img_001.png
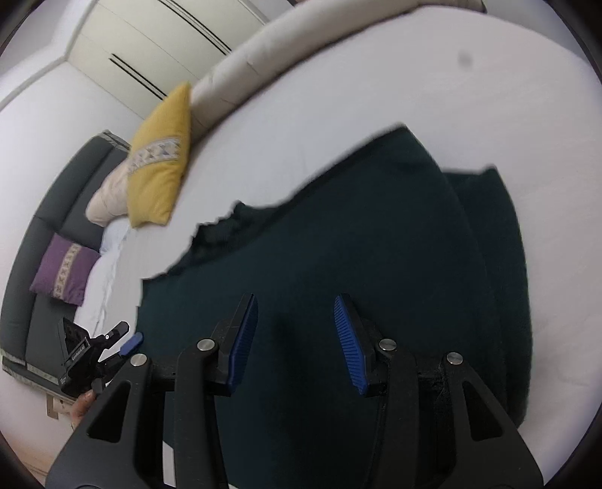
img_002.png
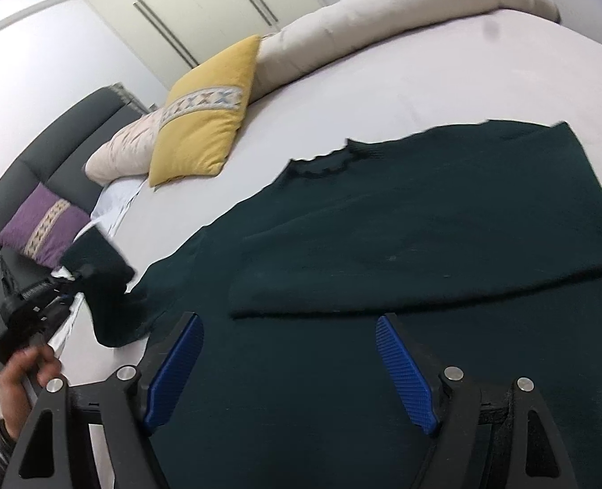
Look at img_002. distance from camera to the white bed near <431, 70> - 38.2 centimetres
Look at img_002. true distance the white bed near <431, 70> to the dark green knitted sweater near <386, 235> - 37.0 centimetres
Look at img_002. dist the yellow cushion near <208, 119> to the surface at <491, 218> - 67.1 centimetres
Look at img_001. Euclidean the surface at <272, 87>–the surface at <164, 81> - 222.2 centimetres
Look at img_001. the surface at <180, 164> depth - 53.3 centimetres
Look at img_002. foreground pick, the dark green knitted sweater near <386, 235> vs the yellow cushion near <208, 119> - the dark green knitted sweater
